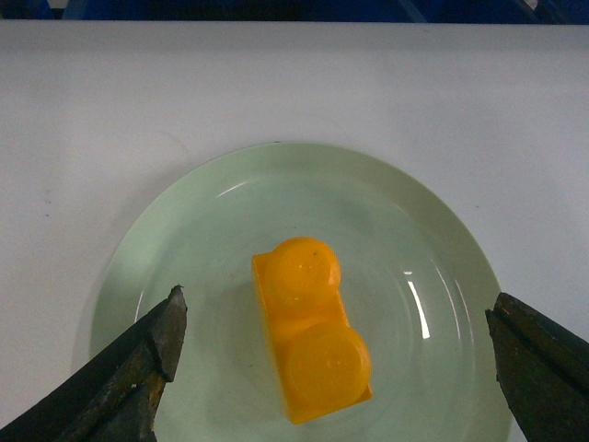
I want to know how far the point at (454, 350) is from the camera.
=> about 179 mm
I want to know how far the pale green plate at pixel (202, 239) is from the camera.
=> about 184 mm
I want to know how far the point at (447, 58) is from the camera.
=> about 277 mm
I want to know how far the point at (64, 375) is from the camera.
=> about 157 mm
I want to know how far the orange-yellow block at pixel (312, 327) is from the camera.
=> about 126 mm
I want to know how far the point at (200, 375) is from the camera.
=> about 161 mm
